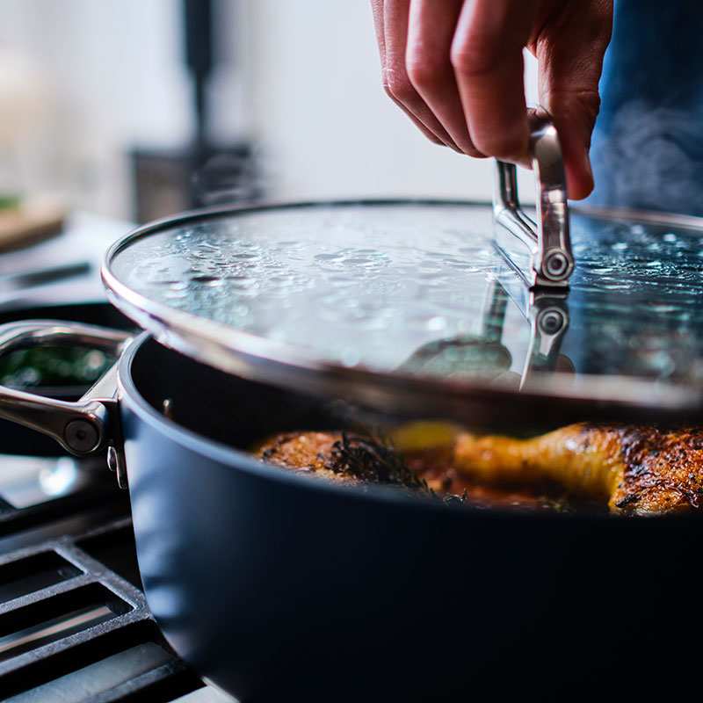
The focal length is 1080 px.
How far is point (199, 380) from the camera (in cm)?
42.7
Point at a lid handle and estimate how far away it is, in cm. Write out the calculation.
Pixel: (553, 214)
Opposite edges: (535, 116), (537, 286)
Apparent size = √((537 − 535)² + (286 − 116)²) = 170 px
Actual size ≈ 5.5 cm
Depth = focal length × actual size / apparent size = 1080 × 5.5 / 170 = 34.9 cm
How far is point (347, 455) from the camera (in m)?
0.404
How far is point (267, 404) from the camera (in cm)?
45.6
